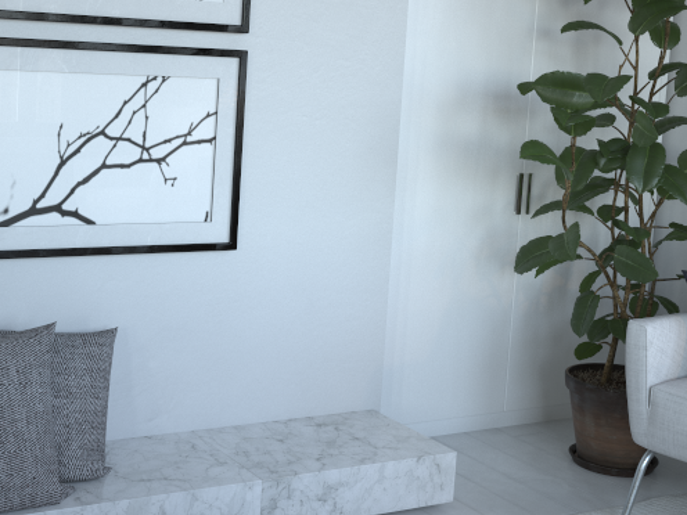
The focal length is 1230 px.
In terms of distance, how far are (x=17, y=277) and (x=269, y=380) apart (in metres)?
0.79

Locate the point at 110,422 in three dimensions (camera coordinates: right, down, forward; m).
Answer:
(-0.59, 0.42, 3.13)

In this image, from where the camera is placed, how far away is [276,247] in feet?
10.8

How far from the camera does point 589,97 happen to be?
332 centimetres

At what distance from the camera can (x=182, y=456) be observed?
10.0 feet

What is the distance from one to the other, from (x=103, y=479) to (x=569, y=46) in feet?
6.59

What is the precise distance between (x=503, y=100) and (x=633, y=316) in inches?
30.9

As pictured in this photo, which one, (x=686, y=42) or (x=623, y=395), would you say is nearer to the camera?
(x=623, y=395)

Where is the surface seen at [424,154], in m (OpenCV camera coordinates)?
(0.24, -0.31, 3.64)

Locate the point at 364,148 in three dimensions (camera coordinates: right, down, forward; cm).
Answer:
(6, -30, 340)

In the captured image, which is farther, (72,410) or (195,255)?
(195,255)

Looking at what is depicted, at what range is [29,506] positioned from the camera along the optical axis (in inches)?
104

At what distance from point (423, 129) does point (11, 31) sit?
1.31m

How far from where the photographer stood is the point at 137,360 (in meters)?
3.14

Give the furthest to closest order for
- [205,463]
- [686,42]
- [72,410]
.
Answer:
[686,42], [205,463], [72,410]

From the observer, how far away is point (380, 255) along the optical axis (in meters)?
3.49

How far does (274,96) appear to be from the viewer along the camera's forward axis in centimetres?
321

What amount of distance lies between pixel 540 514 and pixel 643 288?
0.77 m

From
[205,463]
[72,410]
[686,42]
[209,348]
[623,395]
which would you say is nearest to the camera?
[72,410]

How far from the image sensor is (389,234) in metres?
3.50

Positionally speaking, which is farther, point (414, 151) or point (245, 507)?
point (414, 151)

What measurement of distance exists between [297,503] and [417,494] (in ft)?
1.19

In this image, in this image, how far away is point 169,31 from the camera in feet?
9.90
